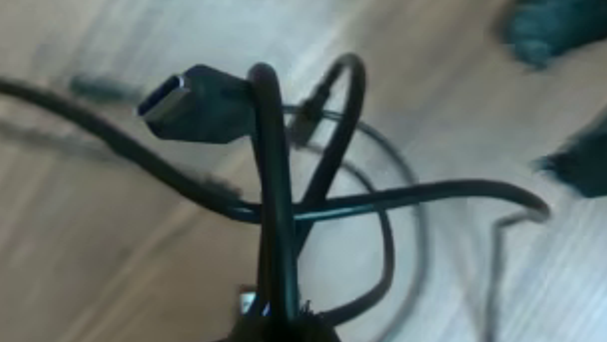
[request] How far is the spot at pixel column 602, row 215 located from the spot at pixel column 488, row 165?
Options: 2.2 cm | 1.1 cm | 8.0 cm | 4.2 cm
[reply] 8.0 cm
[request] distance the spot at pixel column 60, row 139 and the spot at pixel column 202, row 333
Options: 98.6 cm | 14.1 cm | 51.6 cm | 27.0 cm
[reply] 14.1 cm
[request] If I'm looking through this camera, how far away is the spot at pixel column 602, row 215?
Options: 20.8 cm | 41.1 cm
[reply] 41.1 cm
[request] What's the distance from my viewpoint to the spot at pixel column 60, row 139?
Options: 66.0 cm | 21.2 cm | 37.4 cm | 116.3 cm
[reply] 37.4 cm
[request] The spot at pixel column 468, row 167 and the spot at pixel column 330, row 191: distance?
Options: 4.7 cm | 2.6 cm | 8.6 cm | 15.8 cm
[reply] 8.6 cm
[request] Estimate the distance between the camera and the spot at pixel column 468, row 167.
Options: 56.8 cm | 40.0 cm | 28.2 cm | 19.9 cm
[reply] 40.0 cm
[request] So how far away from us is the spot at pixel column 46, row 199 in this picture?
Options: 37.7 cm | 17.7 cm
[reply] 37.7 cm
[request] I'm checking: the spot at pixel column 488, row 165 further than 90 cm from the camera?
Options: Yes | No
[reply] No
